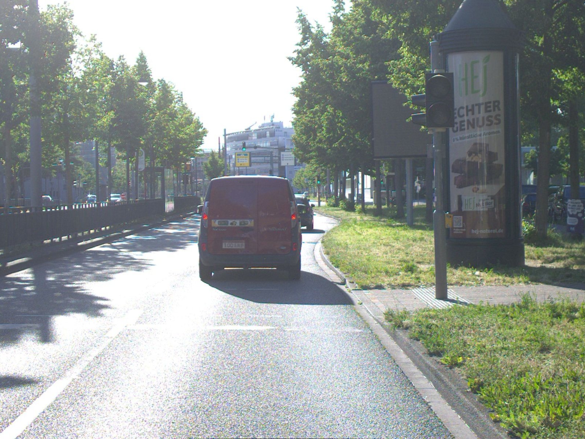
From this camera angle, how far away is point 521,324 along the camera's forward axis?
13323 millimetres

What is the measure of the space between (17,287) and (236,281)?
12.7 ft

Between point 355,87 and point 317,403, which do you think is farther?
point 355,87

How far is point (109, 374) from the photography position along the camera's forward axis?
10.9m

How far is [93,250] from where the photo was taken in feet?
107

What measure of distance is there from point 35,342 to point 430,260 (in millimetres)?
14251

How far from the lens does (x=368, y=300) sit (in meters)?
18.5

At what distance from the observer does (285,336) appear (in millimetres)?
13869

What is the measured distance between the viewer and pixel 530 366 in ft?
33.3

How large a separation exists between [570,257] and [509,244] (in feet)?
11.6

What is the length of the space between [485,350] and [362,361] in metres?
1.21

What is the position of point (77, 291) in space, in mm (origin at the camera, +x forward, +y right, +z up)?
(19934, -3430, -1131)

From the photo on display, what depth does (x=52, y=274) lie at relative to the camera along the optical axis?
24.0m

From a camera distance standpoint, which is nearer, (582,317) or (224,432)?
(224,432)

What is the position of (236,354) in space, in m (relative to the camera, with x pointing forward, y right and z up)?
(12.28, -0.56, -1.31)

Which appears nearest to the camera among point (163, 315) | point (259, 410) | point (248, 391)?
point (259, 410)

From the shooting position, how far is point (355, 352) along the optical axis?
12.6 metres

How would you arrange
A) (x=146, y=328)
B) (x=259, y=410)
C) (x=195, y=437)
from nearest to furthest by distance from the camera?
(x=195, y=437) → (x=259, y=410) → (x=146, y=328)

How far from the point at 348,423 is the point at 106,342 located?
16.5 feet

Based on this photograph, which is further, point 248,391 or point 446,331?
point 446,331

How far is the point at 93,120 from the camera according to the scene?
38.5m

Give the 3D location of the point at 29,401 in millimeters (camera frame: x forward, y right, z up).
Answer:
(9497, -2002, -1370)

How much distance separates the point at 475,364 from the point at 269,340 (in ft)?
11.1
